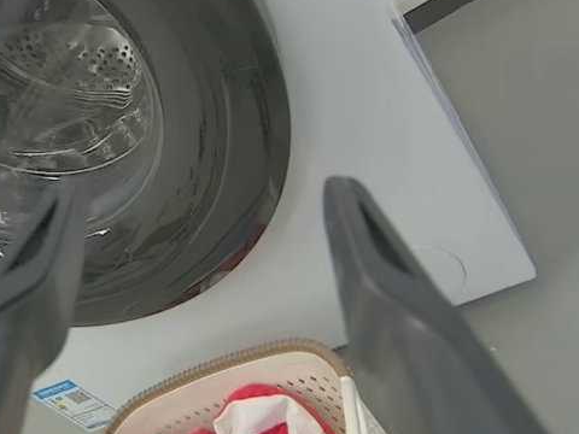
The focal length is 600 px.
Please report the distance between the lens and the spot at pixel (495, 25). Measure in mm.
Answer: 978 millimetres.
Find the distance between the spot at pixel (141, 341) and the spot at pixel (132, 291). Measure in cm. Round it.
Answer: 15 centimetres.
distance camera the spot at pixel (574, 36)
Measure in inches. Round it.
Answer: 34 inches.
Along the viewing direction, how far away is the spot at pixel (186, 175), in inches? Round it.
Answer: 19 inches.
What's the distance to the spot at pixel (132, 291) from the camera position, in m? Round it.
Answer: 0.55 metres.
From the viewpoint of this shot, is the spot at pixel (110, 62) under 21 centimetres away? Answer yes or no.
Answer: No.
